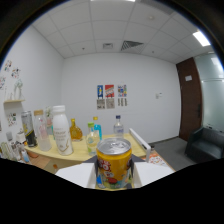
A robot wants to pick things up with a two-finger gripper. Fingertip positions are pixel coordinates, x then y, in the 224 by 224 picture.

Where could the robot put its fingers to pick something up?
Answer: [[53, 171], [61, 169]]

